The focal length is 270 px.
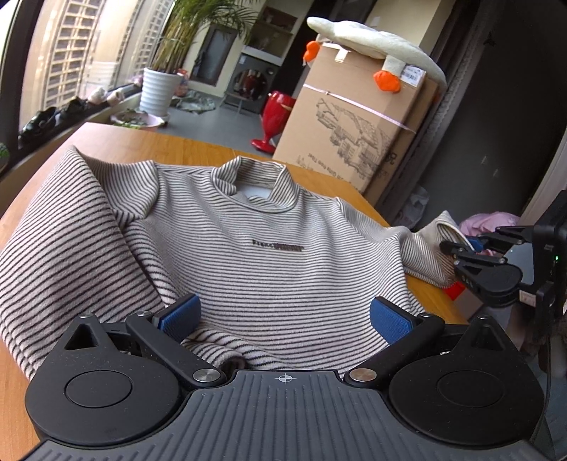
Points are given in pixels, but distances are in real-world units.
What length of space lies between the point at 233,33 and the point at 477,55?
10.912 ft

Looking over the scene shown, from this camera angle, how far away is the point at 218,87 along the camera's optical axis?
3.402m

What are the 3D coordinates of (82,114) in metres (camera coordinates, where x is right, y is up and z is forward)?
(-1.018, 0.604, 0.943)

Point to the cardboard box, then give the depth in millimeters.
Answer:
(358,142), 809 millimeters

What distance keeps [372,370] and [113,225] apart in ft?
0.487

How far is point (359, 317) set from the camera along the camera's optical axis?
0.675 feet

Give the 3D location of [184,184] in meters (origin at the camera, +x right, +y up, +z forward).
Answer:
(-0.104, 0.052, 0.261)

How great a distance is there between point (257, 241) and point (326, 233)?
96 mm

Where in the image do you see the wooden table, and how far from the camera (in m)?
[149, 145], 0.326 m

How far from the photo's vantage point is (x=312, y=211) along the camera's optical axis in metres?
0.338

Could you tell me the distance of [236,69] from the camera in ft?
10.678

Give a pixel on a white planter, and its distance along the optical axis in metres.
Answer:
[158, 90], 1.567 metres

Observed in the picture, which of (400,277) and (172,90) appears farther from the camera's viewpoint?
(172,90)

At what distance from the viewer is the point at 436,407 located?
43 millimetres

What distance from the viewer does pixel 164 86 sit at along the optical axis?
1.574 metres

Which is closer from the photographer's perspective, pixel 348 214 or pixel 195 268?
pixel 195 268

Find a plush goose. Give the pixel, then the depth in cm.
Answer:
(376, 46), 61.8 cm

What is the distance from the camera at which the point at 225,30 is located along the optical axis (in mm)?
2908

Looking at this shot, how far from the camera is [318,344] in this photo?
17.0 centimetres

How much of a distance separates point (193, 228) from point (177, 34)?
199.9 centimetres

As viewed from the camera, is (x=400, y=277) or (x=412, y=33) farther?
(x=412, y=33)
